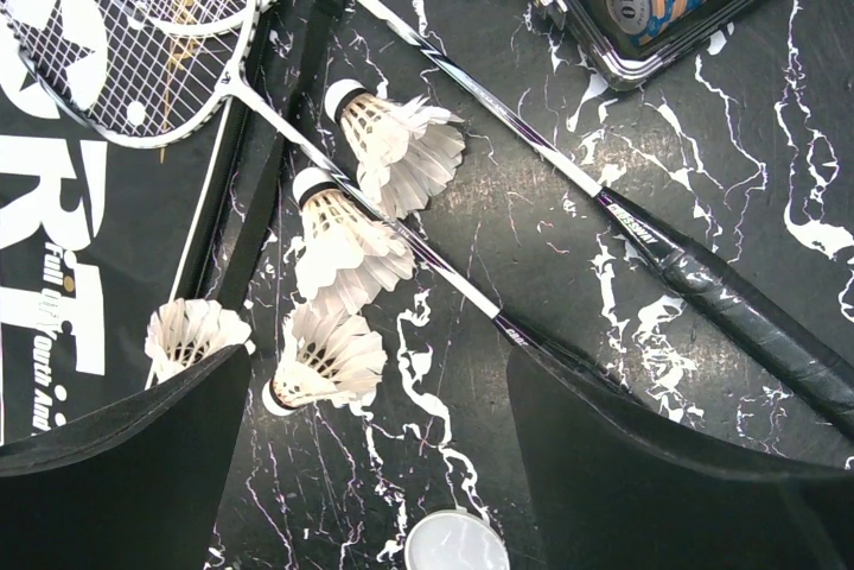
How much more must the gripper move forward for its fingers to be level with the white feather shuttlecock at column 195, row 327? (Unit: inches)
4.7 inches
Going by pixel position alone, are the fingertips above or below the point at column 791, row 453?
above
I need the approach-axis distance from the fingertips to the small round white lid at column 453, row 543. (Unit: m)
0.007 meters
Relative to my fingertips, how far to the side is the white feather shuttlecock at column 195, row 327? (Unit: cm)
left: 12.3 centimeters
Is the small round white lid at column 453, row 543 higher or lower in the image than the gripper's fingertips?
lower
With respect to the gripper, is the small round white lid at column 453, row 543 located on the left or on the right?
right
